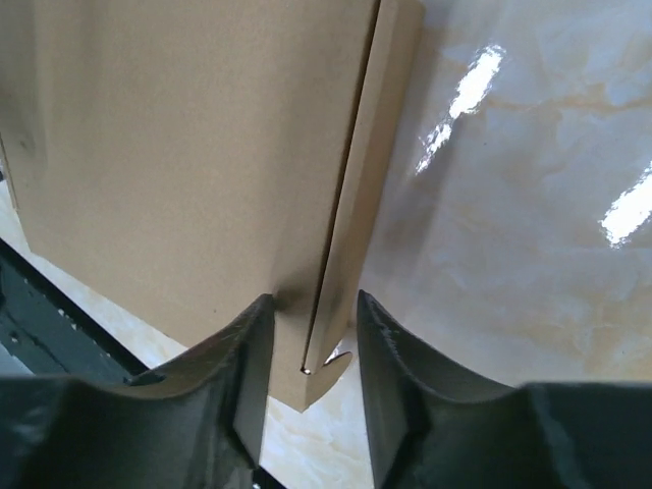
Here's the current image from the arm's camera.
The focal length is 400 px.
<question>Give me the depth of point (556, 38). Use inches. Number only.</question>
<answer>4.3</answer>
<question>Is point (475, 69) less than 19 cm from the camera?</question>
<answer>yes</answer>
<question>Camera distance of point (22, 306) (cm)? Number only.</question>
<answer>34.3</answer>
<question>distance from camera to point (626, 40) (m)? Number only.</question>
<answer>0.102</answer>
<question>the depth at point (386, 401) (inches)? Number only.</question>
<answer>3.4</answer>
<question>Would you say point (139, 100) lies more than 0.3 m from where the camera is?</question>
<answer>no</answer>
